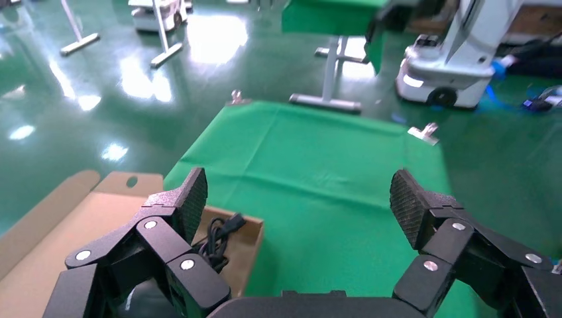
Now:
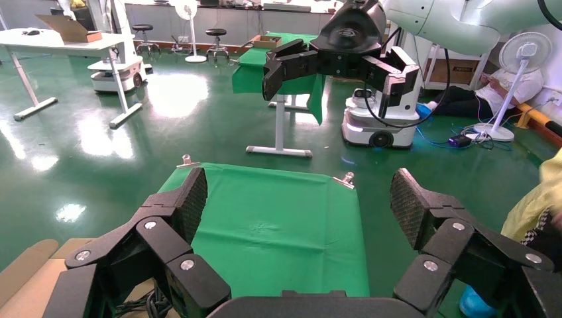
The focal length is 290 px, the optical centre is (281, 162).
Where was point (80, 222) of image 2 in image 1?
[123, 160]
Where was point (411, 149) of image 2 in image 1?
[475, 111]
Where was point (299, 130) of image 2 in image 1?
[348, 81]
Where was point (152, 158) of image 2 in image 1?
[191, 102]
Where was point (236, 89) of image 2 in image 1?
[286, 27]
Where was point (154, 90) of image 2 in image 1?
[194, 31]
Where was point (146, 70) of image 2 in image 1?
[187, 10]
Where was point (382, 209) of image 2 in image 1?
hidden
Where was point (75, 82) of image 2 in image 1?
[116, 18]
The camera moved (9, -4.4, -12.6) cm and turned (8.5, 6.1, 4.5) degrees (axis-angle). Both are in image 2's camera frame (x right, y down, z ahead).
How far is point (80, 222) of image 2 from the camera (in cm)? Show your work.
Same point in image 1: (123, 160)
Lens distortion: small
Without the rotation = (123, 160) rotated by (-8.5, -6.1, -4.5) degrees = (80, 219)
Shift in y = 219 - 222 = -3 px, too small to triangulate
Depth: about 166.5 cm
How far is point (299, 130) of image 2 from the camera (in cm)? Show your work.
Same point in image 1: (348, 81)
Lens distortion: small
Without the rotation = (348, 81) rotated by (-8.5, -6.1, -4.5) degrees = (310, 123)
Shift in x = 310 - 299 = 11 px
Pixels from centre = 310 - 281 = 29 px
Depth = (focal length * move right - pixels from centre * move ahead) / shift = (290 * 9 - 29 * (-12.6)) / 11 = (2610 - (-365.4)) / 11 = 2975.4 / 11 = 270.5 cm
